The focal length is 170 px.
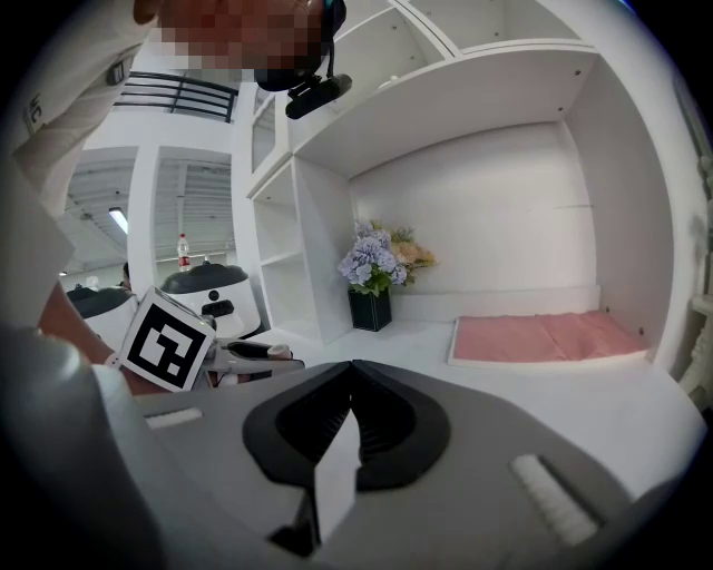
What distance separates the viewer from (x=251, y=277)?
1.246m

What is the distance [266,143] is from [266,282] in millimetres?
481

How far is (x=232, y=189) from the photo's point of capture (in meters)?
1.328

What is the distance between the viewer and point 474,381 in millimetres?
203

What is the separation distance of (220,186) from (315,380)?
3.375 meters

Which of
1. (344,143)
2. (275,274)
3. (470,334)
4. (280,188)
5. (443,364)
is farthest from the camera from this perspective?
(275,274)

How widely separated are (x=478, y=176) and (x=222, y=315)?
1.186 metres

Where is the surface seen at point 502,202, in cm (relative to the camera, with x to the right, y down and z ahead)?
(37.1, -19.9, 32.0)

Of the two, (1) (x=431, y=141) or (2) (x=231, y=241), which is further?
(2) (x=231, y=241)

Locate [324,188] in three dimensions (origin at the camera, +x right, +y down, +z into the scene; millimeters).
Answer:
(-89, -267, 448)

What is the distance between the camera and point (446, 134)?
0.338m

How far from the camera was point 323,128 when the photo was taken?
0.993ft

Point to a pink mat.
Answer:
(547, 333)

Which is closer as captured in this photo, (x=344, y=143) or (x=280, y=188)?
(x=344, y=143)

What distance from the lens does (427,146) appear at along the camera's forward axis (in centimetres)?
39.5

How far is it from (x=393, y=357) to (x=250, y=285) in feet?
3.207

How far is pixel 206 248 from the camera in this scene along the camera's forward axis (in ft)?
13.580

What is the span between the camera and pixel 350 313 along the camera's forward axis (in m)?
0.497
